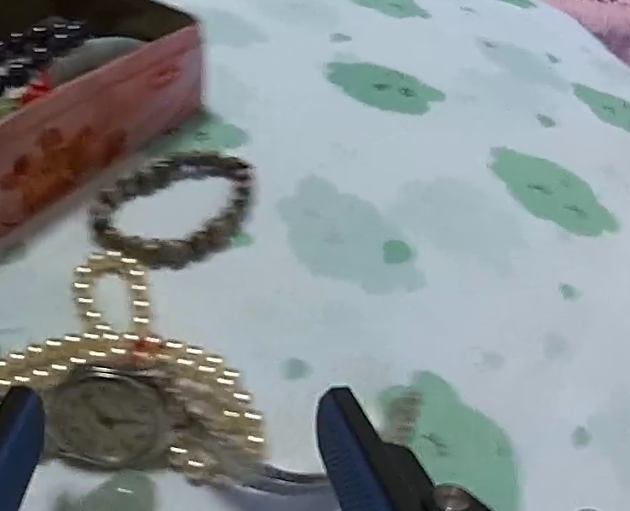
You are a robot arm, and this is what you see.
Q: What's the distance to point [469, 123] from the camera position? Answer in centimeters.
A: 25.9 cm
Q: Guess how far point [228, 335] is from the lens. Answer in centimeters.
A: 16.5 cm
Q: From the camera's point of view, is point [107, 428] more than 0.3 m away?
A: no
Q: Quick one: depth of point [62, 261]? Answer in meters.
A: 0.172 m
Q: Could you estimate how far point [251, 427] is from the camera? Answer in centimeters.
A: 13.8 cm
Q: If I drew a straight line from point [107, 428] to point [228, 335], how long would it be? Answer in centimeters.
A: 5.0 cm
